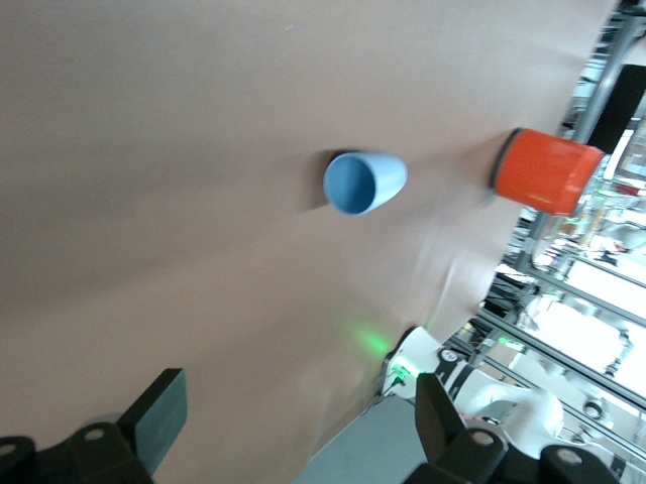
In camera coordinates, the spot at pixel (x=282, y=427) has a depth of 0.719m.
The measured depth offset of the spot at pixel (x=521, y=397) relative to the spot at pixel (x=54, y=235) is 0.598m.
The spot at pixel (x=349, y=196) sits 0.507m from the camera.
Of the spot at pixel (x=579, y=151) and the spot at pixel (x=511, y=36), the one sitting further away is the spot at pixel (x=579, y=151).
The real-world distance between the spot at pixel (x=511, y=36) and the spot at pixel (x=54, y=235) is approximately 0.802m.
